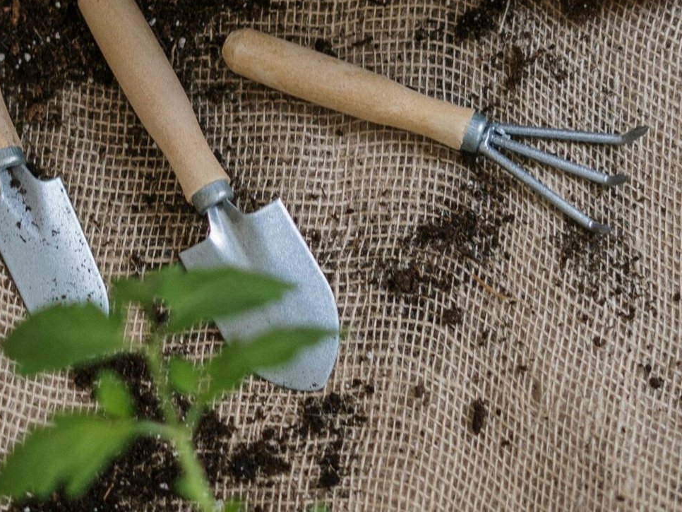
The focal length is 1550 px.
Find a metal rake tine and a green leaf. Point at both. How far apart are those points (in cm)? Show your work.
Metal rake tine: at (572, 133), depth ≈ 72.3 cm
Green leaf: at (62, 455), depth ≈ 44.2 cm
Difference across the image ≈ 22.7 cm
Depth difference = 72.3 - 44.2 = 28.1 cm
Straight-line distance = sqrt(difference across the image^2 + depth difference^2) = sqrt(22.7^2 + 28.1^2) = 36.1 cm
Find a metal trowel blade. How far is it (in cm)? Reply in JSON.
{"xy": [284, 263], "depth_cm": 72.5}
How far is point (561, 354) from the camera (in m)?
0.710
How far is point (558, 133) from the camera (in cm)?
72.2
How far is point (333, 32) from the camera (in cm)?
76.2
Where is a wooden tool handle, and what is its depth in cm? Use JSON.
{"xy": [342, 87], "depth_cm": 72.3}
